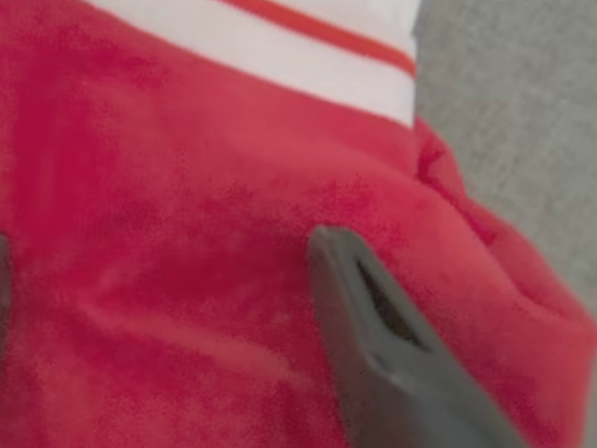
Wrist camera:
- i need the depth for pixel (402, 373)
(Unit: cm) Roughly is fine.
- 8 cm
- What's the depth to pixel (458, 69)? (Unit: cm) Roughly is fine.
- 20 cm
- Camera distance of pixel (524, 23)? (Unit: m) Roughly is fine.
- 0.21 m
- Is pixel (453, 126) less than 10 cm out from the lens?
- no
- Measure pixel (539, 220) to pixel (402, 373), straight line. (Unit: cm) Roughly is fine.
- 11 cm
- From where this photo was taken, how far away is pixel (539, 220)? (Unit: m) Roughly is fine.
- 0.18 m
